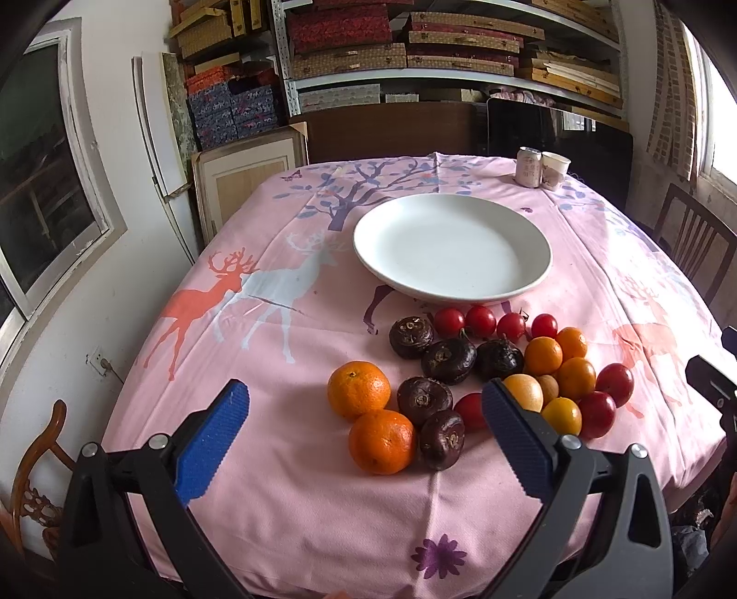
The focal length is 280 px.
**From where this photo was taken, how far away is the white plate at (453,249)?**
14 inches

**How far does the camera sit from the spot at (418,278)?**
13 inches

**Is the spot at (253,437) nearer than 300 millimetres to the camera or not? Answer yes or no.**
yes

